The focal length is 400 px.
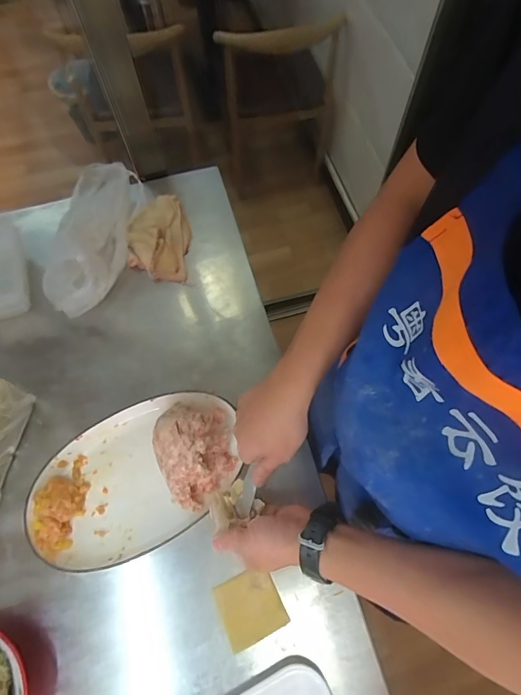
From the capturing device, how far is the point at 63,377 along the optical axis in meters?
0.676

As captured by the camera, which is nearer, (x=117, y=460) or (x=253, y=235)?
(x=117, y=460)

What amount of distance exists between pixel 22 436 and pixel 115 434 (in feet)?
0.514

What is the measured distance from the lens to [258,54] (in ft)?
4.261

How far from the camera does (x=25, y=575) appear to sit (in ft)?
1.882

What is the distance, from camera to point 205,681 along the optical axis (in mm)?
515

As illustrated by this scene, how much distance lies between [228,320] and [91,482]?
340mm

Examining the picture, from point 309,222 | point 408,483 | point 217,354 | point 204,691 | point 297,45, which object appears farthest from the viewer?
point 309,222

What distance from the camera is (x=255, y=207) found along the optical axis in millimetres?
1856

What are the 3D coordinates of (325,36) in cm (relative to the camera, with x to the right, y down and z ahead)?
(22.3, -106.9, 136.5)

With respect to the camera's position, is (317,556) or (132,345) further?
(132,345)

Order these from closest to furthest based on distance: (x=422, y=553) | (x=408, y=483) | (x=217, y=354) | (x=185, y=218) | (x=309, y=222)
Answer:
(x=408, y=483) < (x=422, y=553) < (x=217, y=354) < (x=185, y=218) < (x=309, y=222)

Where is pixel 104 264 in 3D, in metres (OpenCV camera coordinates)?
(-0.281, -0.151, 0.736)

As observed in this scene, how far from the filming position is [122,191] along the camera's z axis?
2.551 feet

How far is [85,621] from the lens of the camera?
54.8 cm

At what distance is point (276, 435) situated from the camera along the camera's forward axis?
17.30 inches

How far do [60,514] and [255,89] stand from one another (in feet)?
4.715

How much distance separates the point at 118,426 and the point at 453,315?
0.517 m

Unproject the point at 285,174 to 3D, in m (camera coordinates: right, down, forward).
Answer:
(0.123, -0.834, 1.927)

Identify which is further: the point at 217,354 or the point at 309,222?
the point at 309,222

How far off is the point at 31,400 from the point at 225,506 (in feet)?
1.187

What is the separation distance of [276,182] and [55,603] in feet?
5.919

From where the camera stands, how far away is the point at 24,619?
0.552m
